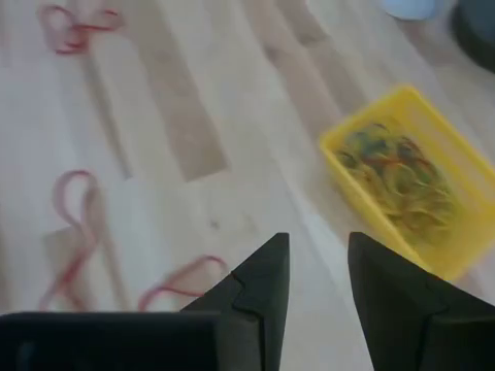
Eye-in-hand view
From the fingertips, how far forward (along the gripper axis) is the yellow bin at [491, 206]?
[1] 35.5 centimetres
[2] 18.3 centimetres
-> 2
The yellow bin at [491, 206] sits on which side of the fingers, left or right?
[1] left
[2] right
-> 2
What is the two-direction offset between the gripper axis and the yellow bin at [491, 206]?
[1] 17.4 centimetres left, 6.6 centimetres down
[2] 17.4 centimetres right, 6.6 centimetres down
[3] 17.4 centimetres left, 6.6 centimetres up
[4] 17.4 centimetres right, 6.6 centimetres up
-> 2
